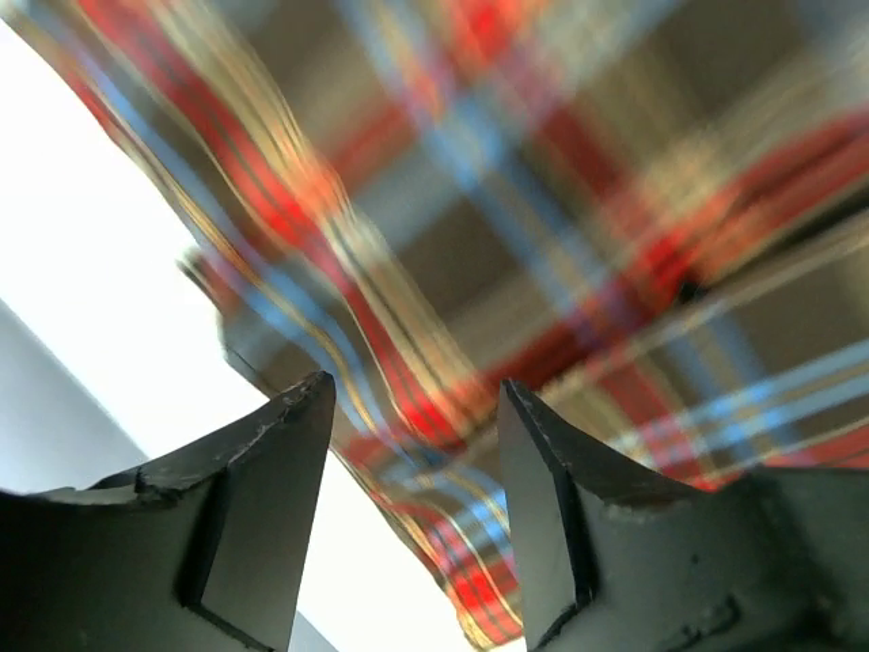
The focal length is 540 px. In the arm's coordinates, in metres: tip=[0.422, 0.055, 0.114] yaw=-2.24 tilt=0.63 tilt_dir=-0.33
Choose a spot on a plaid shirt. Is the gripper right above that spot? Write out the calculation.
Plaid shirt: pixel (439, 200)
Spot straight below the gripper: (469, 315)
Offset right in the picture ≈ -0.014 m
Offset up in the picture ≈ 0.048 m
Picture right, in the arm's axes = (cos(yaw), sin(yaw)) = (cos(-2.24), sin(-2.24)) = (-0.620, -0.784)
Picture up, in the arm's axes = (-sin(yaw), cos(yaw)) = (0.784, -0.620)
Move = offset right · picture right + offset up · picture up = -0.014 · (-0.620, -0.784) + 0.048 · (0.784, -0.620) = (0.046, -0.019) m
Goal = tip + move = (0.422, 0.055) + (0.046, -0.019) = (0.468, 0.036) m
Length of the move = √(0.046² + (-0.019)²) = 0.050 m
Lined up (within 0.02 m)? 0.050 ≥ 0.02, so no
